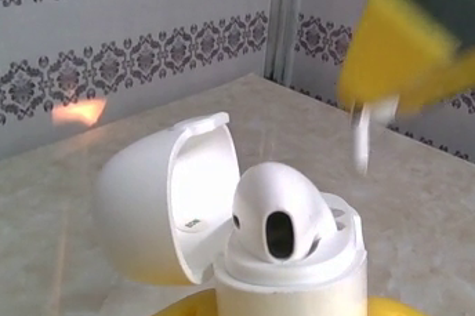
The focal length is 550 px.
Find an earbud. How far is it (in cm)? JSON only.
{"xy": [283, 217], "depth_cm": 6.8}
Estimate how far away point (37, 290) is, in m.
0.45
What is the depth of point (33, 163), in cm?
61.3
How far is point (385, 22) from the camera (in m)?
0.17
